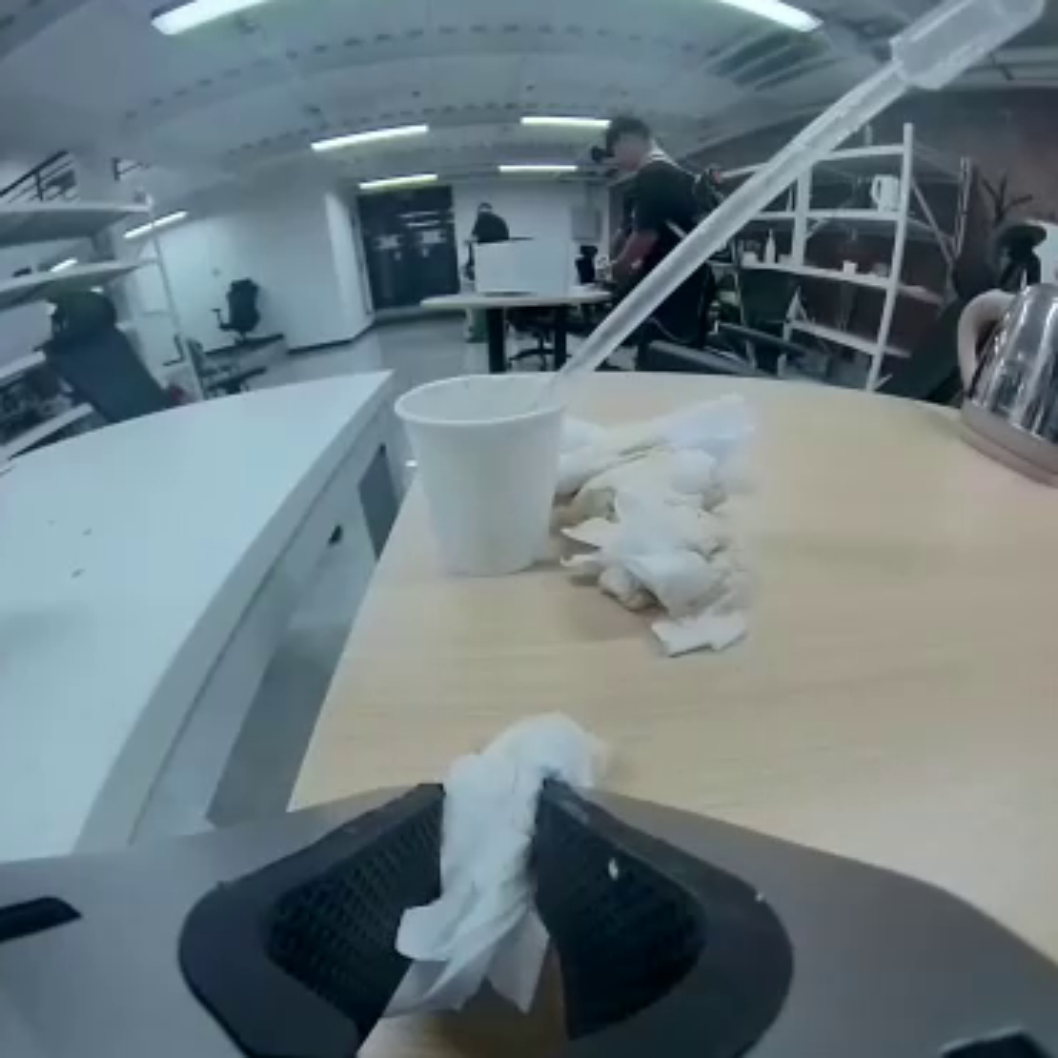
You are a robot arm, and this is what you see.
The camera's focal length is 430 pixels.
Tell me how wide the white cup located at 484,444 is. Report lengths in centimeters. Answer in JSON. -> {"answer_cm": 5.2}
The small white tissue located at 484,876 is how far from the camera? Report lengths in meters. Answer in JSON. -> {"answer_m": 0.095}
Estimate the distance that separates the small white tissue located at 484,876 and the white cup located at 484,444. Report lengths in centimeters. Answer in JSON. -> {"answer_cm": 13.1}
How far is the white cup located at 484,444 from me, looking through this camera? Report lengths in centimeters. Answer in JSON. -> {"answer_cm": 14.6}
